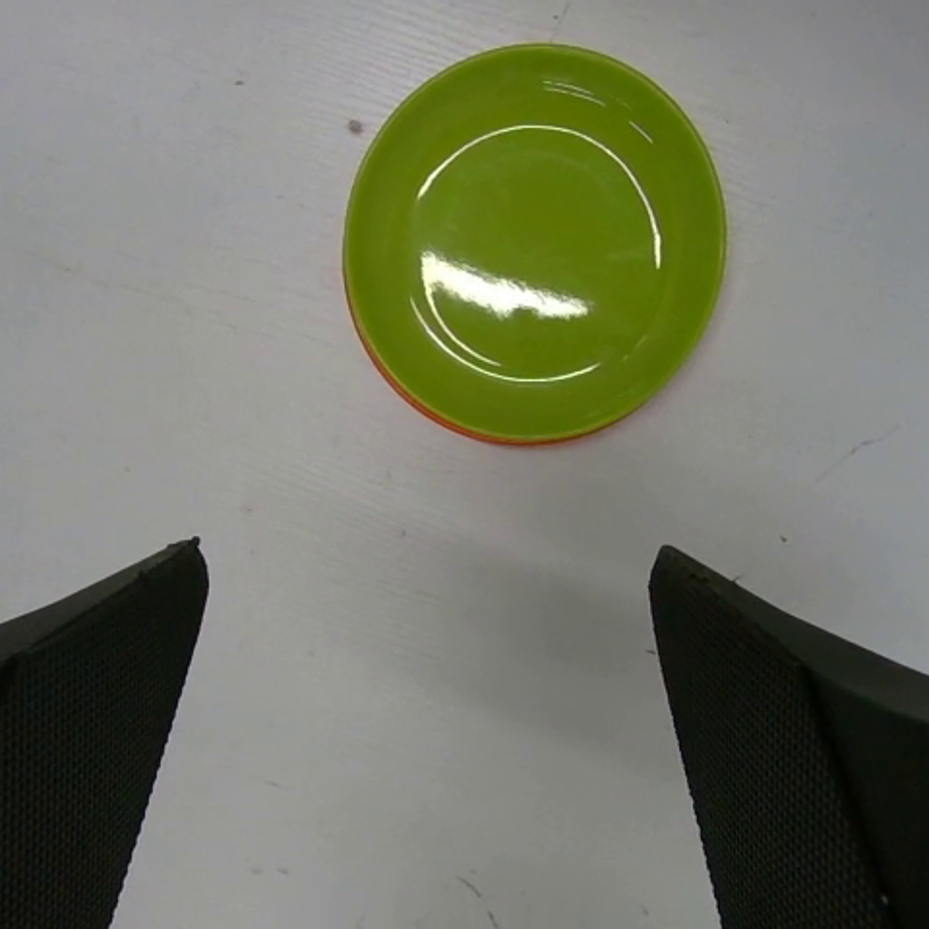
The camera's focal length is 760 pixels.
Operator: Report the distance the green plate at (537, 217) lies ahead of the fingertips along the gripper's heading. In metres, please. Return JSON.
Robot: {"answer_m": 0.198}
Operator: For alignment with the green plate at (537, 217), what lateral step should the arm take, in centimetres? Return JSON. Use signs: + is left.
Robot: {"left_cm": -3.8}
